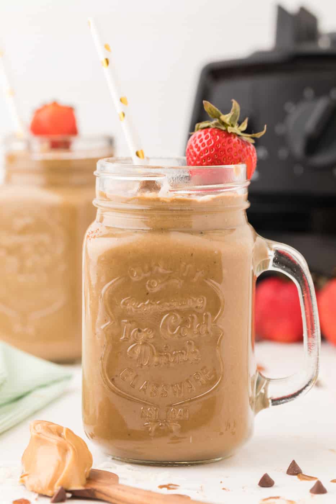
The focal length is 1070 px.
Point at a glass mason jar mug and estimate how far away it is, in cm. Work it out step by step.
Location: (178, 314)
Endpoints: (176, 161), (181, 463)
Size in pixels = √((181 - 176)² + (463 - 161)²) = 302 px
Actual size ≈ 13.1 cm
Depth = focal length × actual size / size in pixels = 1070 × 13.1 / 302 = 46.4 cm
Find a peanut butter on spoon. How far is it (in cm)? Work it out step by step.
Location: (55, 459)
Endpoints: (46, 421), (60, 486)
Size in pixels = √((60 - 46)² + (486 - 421)²) = 66 px
Actual size ≈ 2.7 cm
Depth = focal length × actual size / size in pixels = 1070 × 2.7 / 66 = 43.8 cm
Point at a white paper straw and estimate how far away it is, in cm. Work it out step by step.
Location: (117, 96)
Endpoints: (91, 17), (140, 163)
Size in pixels = √((140 - 91)² + (163 - 17)²) = 154 px
Actual size ≈ 7.0 cm
Depth = focal length × actual size / size in pixels = 1070 × 7.0 / 154 = 48.6 cm
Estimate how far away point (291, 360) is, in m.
0.639
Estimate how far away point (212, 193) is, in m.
0.462
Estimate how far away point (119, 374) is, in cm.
46.2
